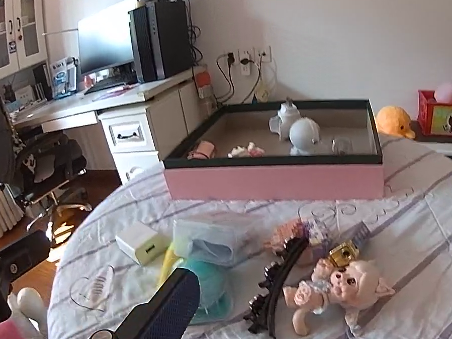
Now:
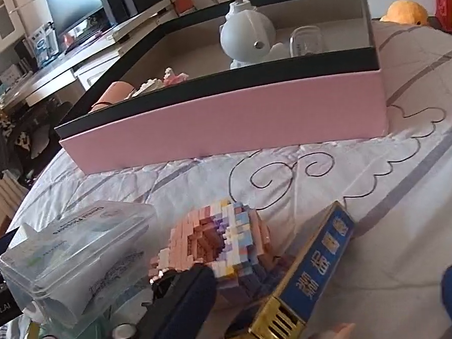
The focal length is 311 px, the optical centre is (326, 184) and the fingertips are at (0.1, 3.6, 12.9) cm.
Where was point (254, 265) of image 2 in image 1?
[328, 241]
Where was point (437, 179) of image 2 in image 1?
[407, 217]
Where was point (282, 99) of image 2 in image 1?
[328, 174]
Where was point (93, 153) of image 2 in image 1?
[188, 185]
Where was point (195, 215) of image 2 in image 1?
[292, 221]
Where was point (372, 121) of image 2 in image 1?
[376, 191]
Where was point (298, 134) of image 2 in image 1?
[335, 193]
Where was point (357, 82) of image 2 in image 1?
[370, 170]
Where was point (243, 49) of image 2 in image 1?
[305, 143]
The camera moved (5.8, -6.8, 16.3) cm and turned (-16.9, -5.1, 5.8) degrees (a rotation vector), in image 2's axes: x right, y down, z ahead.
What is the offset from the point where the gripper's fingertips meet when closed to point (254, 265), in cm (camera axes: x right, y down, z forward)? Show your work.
Match in image 1: (328, 241)
Lens distortion: small
Without the rotation = (328, 241) rotated by (16.9, 5.1, -5.8) degrees = (357, 147)
Parallax in y = 147 - 265 = -118 px
Pixels from centre = 147 - 184 = -37 px
Depth = (focal length * move down - pixels from centre * move ahead) / parallax = (311 * (-6.8) - (-37) * 16.3) / (-118) = (-2114.8 - (-603.1)) / (-118) = -1511.7 / (-118) = 12.8 cm
Right of the camera ~ -3.1 cm
Down from the camera ~ 3.5 cm
Offset = (right, down, depth) - fingertips = (-3.1, 3.5, 12.8) - (0.1, 3.6, 12.9) = (-3.2, -0.1, -0.1) cm
Between the fingers? maybe
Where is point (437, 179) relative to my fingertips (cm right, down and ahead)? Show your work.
Match in image 1: (407, 217)
Lens distortion: small
Without the rotation = (407, 217) rotated by (16.9, 5.1, -5.8) degrees = (437, 114)
Parallax in y = 114 - 179 = -65 px
Pixels from centre = 114 - 184 = -70 px
Depth = (focal length * move down - pixels from centre * move ahead) / parallax = (311 * (-6.8) - (-70) * 16.3) / (-65) = (-2114.8 - (-1141)) / (-65) = -973.8 / (-65) = 15.0 cm
Right of the camera ~ 5.6 cm
Down from the camera ~ -0.3 cm
Offset = (right, down, depth) - fingertips = (5.6, -0.3, 15.0) - (0.1, 3.6, 12.9) = (5.5, -3.9, 2.1) cm
Between the fingers? no
